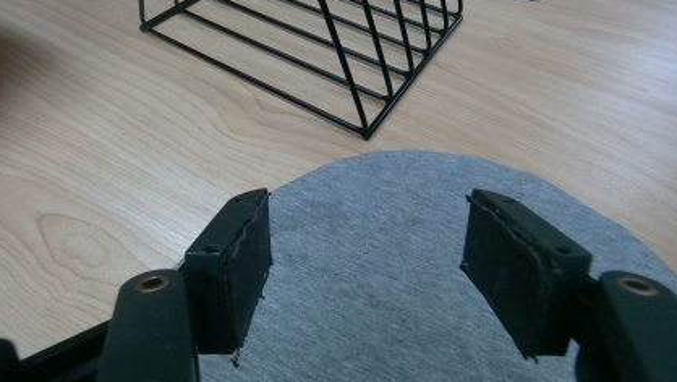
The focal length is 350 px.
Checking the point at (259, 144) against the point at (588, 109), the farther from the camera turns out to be the point at (588, 109).
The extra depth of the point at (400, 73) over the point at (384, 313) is 9cm.
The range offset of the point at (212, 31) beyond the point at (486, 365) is 12cm.
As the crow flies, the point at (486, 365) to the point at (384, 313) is 4cm.
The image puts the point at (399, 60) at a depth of 25cm.
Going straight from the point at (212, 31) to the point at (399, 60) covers 14cm.
